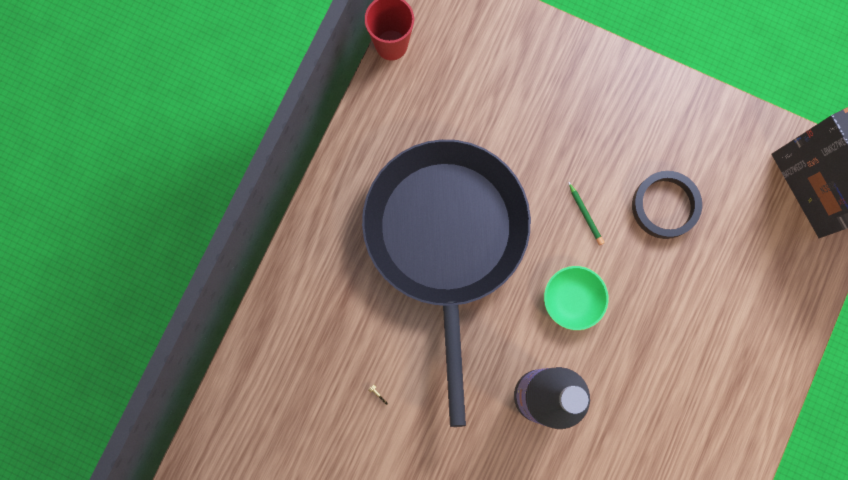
How far apart, point to point, are the bowl @ (576, 297) and the bottle @ (552, 397)? I need it in meters.
Answer:
0.3
Give me the depth of the pan @ (447, 234). I need it in meters.
Answer:
1.4
Distance of the bottle @ (552, 397) from the lens? I need it in meters.
Answer:
1.1
How far away does the bowl @ (576, 297) sit from the point where this was shot? I need it in meters.
Answer:
1.4
What depth would a depth sensor at the camera report for the pen @ (586, 215)? I need it in meters.
Answer:
1.4
Does the spot at (415, 209) or the spot at (28, 203) sit farther from the camera?
Answer:
spot at (28, 203)
